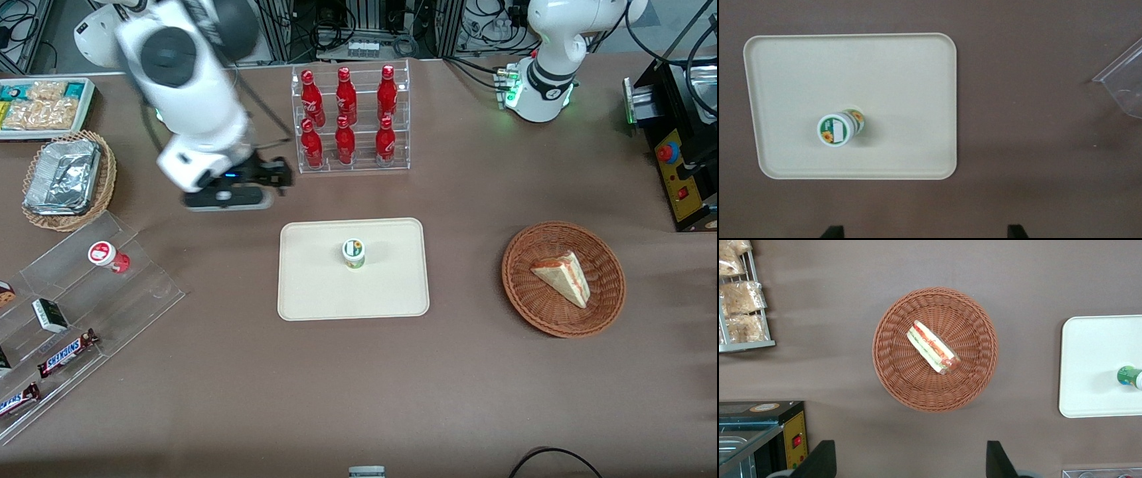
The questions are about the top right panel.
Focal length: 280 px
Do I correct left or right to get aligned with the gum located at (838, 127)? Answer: left
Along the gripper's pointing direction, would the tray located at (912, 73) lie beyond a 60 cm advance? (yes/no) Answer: no
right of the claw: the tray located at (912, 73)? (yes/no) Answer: no
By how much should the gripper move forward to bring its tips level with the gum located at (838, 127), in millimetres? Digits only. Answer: 291
